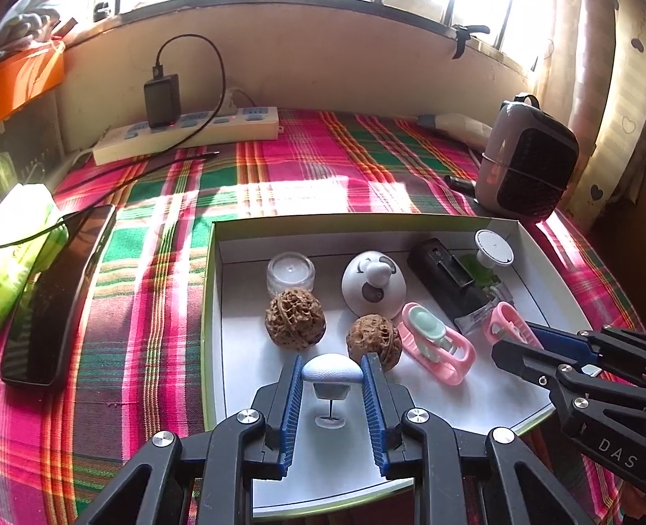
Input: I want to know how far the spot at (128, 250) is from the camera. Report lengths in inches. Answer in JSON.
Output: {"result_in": 7.0}
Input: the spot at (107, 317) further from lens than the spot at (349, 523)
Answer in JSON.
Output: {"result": true}
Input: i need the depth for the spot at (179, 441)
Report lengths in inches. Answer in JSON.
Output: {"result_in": 2.4}
